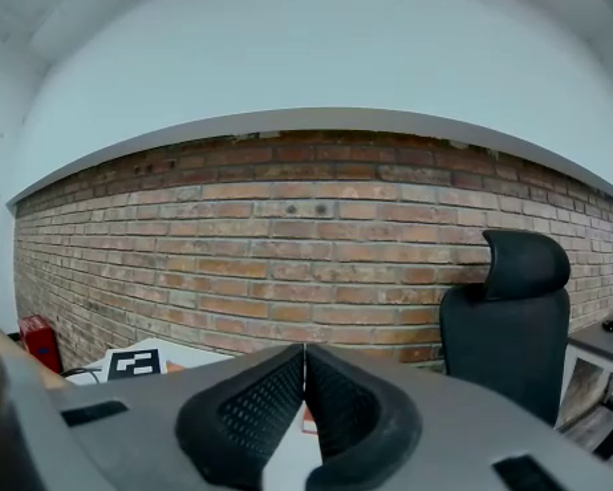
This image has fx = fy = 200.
### Of the surface at (x=308, y=297) and the surface at (x=457, y=308), which sits deeper in the scene?
surface at (x=308, y=297)

### Distance of the surface at (x=185, y=207) relative to the surface at (x=193, y=287), in cm?
26

### From the viewpoint of this shot, is the surface at (x=183, y=194) under 26 centimeters away? Return a boolean.
false

